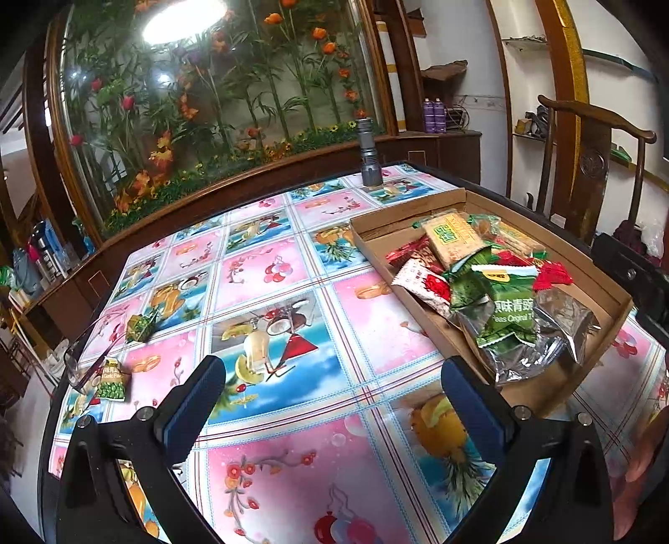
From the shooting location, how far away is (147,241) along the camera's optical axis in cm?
109.0

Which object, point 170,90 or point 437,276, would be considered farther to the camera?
point 170,90

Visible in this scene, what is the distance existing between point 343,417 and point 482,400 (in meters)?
0.12

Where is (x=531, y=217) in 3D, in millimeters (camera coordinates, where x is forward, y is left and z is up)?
(322, -325, 106)

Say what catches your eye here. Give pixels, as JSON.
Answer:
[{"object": "small green packet", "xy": [112, 380]}]

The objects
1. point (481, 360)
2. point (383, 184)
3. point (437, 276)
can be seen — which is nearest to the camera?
point (481, 360)

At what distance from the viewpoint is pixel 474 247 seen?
0.711 feet

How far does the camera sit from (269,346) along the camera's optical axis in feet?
0.77

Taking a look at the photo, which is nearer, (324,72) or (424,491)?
(424,491)

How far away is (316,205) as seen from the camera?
50.4 centimetres

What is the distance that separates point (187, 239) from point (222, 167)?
2.805ft

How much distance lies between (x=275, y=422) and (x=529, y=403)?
0.19 meters

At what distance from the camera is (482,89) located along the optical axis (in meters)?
1.07

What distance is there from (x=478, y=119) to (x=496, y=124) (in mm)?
151

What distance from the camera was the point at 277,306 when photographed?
27.8cm

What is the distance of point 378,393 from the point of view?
6.95 inches

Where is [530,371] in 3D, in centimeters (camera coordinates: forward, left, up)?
(13.0, -13.5, -6.1)

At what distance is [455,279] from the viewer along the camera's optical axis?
7.94 inches
